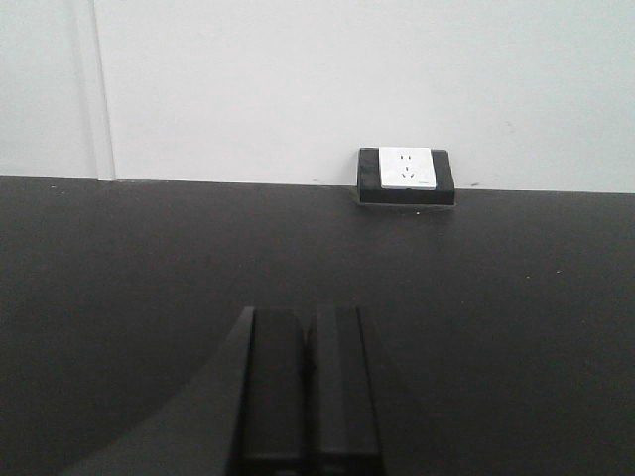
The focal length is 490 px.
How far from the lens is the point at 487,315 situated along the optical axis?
1.522ft

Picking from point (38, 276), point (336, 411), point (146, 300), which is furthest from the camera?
point (38, 276)

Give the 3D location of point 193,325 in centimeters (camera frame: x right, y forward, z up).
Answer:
(-10.0, 43.7, -9.9)

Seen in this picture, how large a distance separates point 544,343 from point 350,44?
1.667 ft

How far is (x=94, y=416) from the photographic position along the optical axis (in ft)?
1.100

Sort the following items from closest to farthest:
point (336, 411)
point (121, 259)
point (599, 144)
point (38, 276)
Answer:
point (336, 411), point (38, 276), point (121, 259), point (599, 144)

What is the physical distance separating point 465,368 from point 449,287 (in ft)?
0.434

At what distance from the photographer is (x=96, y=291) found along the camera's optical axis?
0.491 m

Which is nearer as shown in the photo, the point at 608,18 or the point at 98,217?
the point at 98,217

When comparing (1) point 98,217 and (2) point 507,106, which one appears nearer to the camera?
(1) point 98,217

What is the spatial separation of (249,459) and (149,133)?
787 mm

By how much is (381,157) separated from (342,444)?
28.47 inches

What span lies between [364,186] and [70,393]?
1.638 feet

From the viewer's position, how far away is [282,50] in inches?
29.52

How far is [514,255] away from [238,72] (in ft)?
1.566

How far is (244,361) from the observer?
0.094 m

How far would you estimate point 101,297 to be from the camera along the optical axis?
1.569 feet

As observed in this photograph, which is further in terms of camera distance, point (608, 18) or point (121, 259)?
point (608, 18)

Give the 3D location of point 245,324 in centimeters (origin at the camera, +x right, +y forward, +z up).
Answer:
(-1.4, 10.9, -2.5)

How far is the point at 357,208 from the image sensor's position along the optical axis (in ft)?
2.389

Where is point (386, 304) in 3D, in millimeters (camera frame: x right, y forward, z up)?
(78, 477, -88)

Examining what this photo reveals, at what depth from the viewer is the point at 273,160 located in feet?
2.670

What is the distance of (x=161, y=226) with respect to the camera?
647mm
